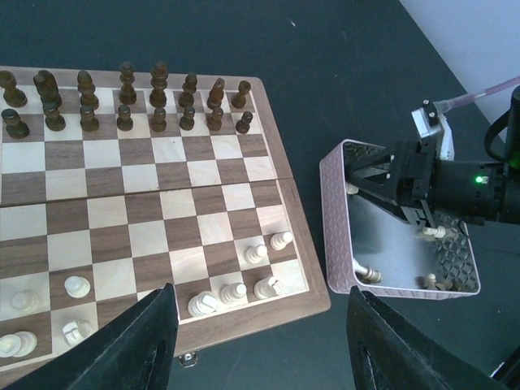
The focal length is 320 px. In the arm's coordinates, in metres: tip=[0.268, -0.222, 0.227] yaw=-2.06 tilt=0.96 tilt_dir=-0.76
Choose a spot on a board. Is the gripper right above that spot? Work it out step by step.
Board: at (141, 235)
Going straight down, the gripper lands at: (179, 336)
Gap right in the image ≈ -0.043 m
Gap up in the image ≈ 0.080 m
Image right, in the arm's axes = (cos(yaw), sin(yaw)) = (cos(-2.06), sin(-2.06)) = (-0.470, -0.883)
Image up, in the arm's axes = (-sin(yaw), cos(yaw)) = (0.883, -0.470)
Move = gap right × image right + gap up × image up = -0.043 × (-0.470, -0.883) + 0.080 × (0.883, -0.470) = (0.091, 0.000) m
Goal = tip + move = (0.268, -0.222) + (0.091, 0.000) = (0.359, -0.222) m
Length of the move = √(0.091² + 0.000²) = 0.091 m
Lined up (within 0.02 m)? 0.091 ≥ 0.02, so no
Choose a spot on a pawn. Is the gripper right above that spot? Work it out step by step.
Pawn: at (17, 127)
Going straight down, the gripper lands at: (179, 336)
Gap right in the image ≈ -0.157 m
Gap up in the image ≈ 0.157 m
Image right, in the arm's axes = (cos(yaw), sin(yaw)) = (cos(-2.06), sin(-2.06)) = (-0.470, -0.883)
Image up, in the arm's axes = (-sin(yaw), cos(yaw)) = (0.883, -0.470)
Move = gap right × image right + gap up × image up = -0.157 × (-0.470, -0.883) + 0.157 × (0.883, -0.470) = (0.212, 0.065) m
Goal = tip + move = (0.268, -0.222) + (0.212, 0.065) = (0.480, -0.157) m
Length of the move = √(0.212² + 0.065²) = 0.222 m
Lined up (within 0.02 m)? 0.222 ≥ 0.02, so no
